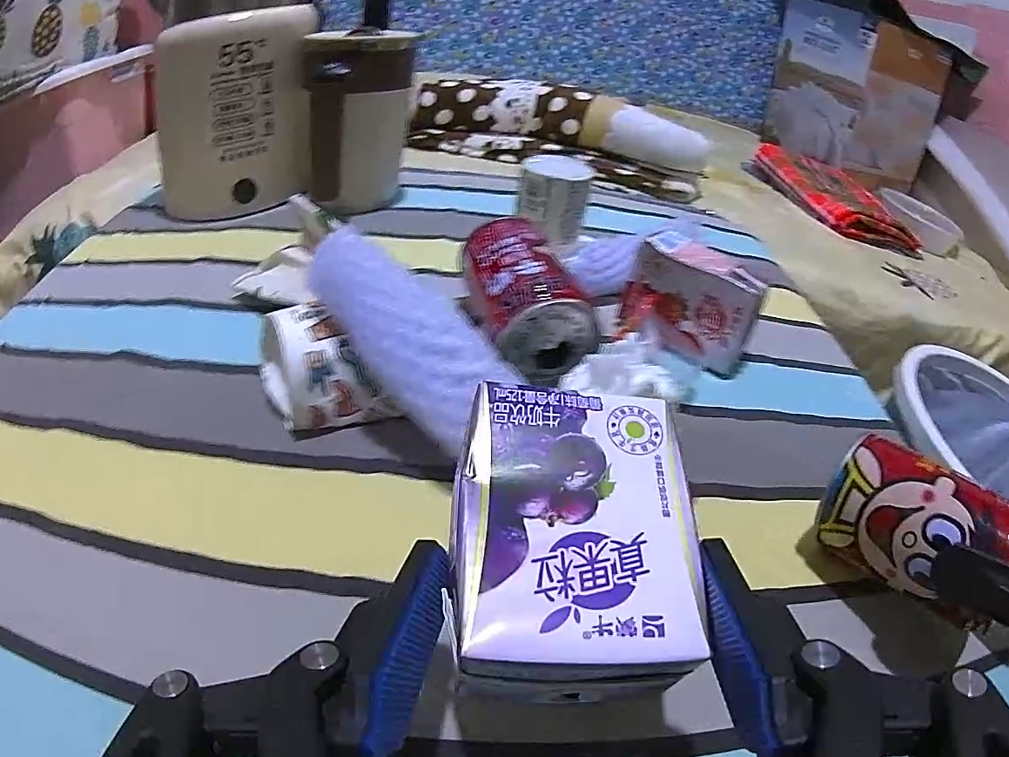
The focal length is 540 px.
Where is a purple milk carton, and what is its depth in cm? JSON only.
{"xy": [575, 545], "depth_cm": 10.6}
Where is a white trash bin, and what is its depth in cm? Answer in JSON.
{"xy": [962, 415], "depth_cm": 39.8}
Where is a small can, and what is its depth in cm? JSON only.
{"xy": [556, 184], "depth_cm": 31.6}
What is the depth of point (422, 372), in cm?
17.8
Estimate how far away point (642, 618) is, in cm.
9.7
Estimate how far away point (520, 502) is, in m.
0.11
